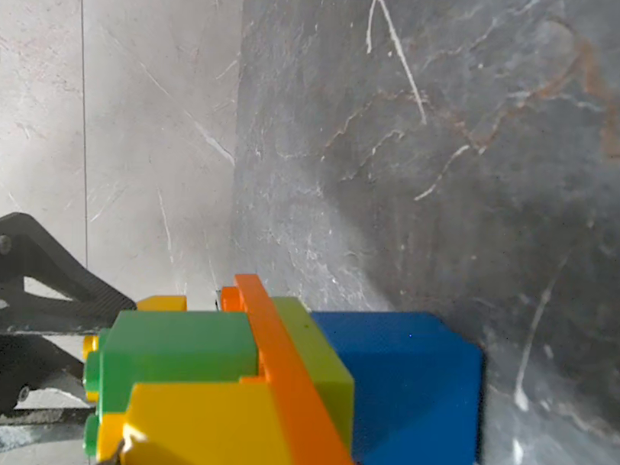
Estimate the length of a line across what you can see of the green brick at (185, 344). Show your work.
Actual span ≈ 3.8 cm
Edge pixels: (98, 368), (248, 327)
Span in the image = √((248 - 98)² + (368 - 327)²) = 156 px
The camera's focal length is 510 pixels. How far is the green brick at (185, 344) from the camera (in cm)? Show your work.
Distance = focal length × actual span / span in the image = 510 × 3.8 / 156 = 12.4 cm
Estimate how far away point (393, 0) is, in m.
0.190
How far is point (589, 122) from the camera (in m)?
0.104
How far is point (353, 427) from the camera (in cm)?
13.7
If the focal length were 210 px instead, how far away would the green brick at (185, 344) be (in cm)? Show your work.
Distance = focal length × actual span / span in the image = 210 × 3.8 / 156 = 5.1 cm
